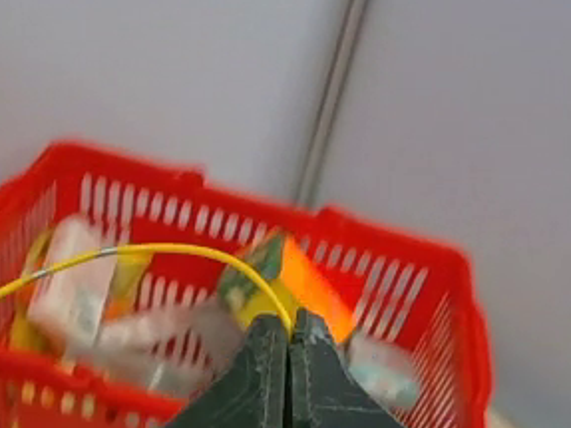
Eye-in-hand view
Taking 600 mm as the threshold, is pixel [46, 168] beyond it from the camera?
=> yes
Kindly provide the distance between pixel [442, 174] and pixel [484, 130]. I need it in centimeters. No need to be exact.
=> 9 cm
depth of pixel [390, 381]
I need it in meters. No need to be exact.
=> 0.73 m
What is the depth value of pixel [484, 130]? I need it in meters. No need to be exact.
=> 0.96 m
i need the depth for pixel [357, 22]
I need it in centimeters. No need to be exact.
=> 106 cm
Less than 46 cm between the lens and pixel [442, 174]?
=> no
